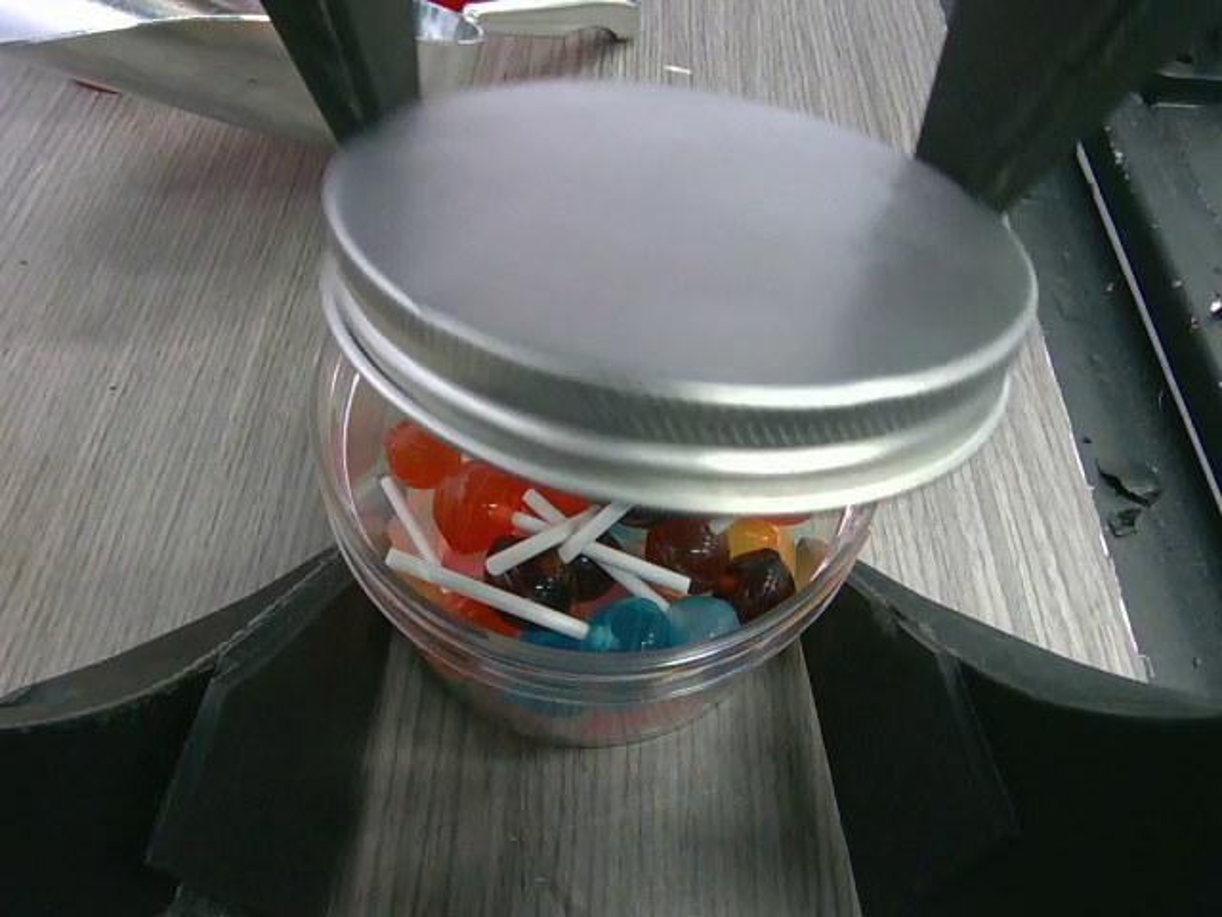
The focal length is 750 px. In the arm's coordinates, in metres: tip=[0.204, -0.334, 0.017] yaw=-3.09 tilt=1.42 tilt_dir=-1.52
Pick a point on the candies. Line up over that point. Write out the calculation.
Candies: pixel (503, 526)
Where the gripper would land: (595, 554)
Error right in the picture ≈ -0.012 m
Error up in the picture ≈ -0.018 m (measured parallel to the ground, though from here the point appears above the landing spot)
Picture right, in the arm's axes = (cos(yaw), sin(yaw)) = (cos(-3.09), sin(-3.09)) = (-0.999, -0.052)
Picture up, in the arm's axes = (-sin(yaw), cos(yaw)) = (0.052, -0.999)
Move = error right × picture right + error up × picture up = -0.012 × (-0.999, -0.052) + (-0.018) × (0.052, -0.999) = (0.011, 0.019) m
Target = tip + move = (0.204, -0.334) + (0.011, 0.019) = (0.215, -0.315) m
Distance to move = √(0.011² + 0.019²) = 0.022 m
Lined up before the move (within 0.02 m)? 0.022 ≥ 0.02, so no
